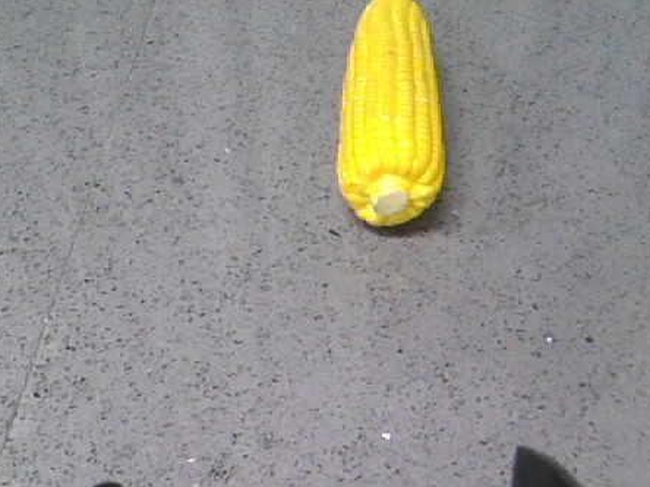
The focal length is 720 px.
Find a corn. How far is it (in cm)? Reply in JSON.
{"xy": [393, 158], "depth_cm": 31.6}
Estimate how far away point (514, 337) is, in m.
0.315
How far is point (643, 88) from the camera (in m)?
0.418
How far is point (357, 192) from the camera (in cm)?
32.9
